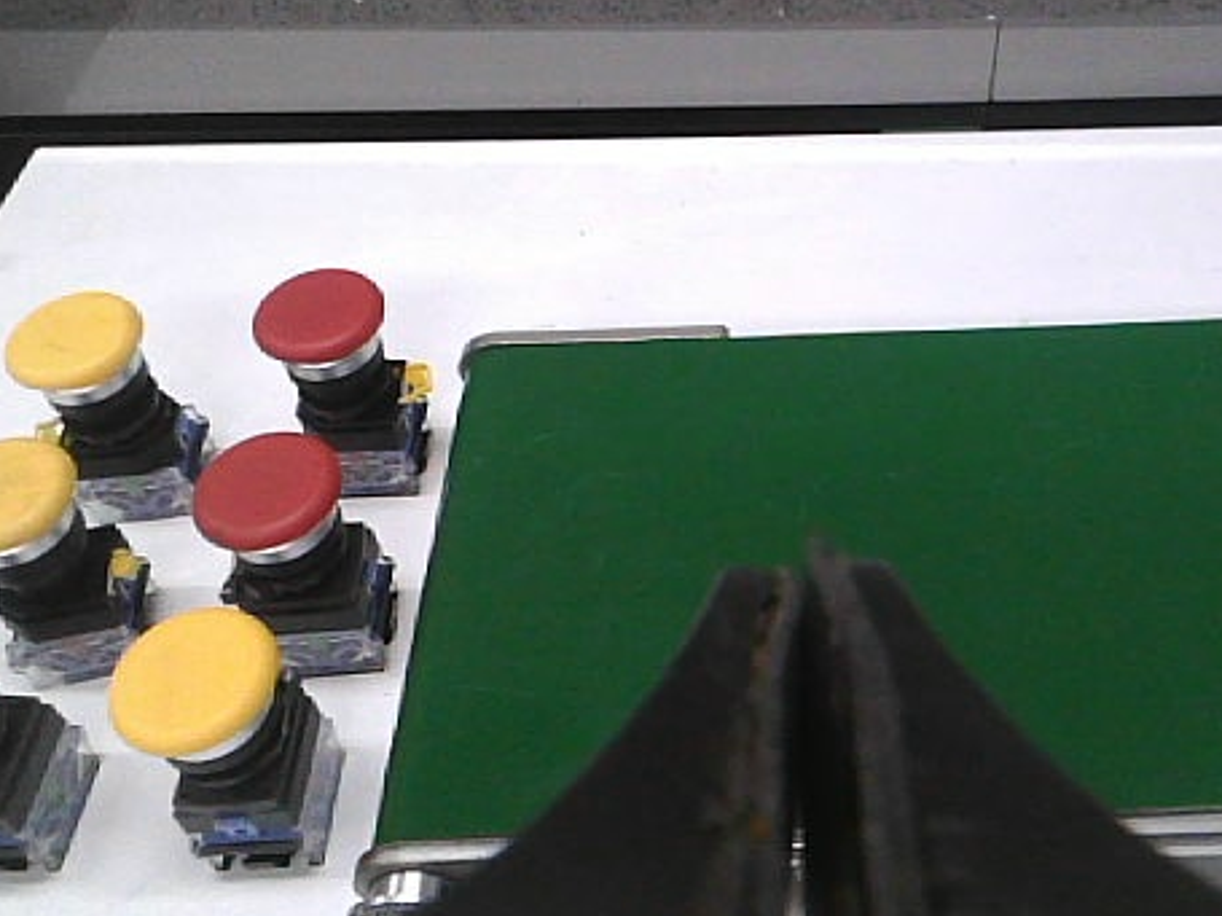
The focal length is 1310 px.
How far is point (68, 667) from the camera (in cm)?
38.5
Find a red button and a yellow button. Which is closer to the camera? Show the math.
Red button: at (318, 315), depth ≈ 39.2 cm
Yellow button: at (192, 683), depth ≈ 30.8 cm
Comparison: 30.8 < 39.2
Answer: yellow button
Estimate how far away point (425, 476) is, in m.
0.445
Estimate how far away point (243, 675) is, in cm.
31.0
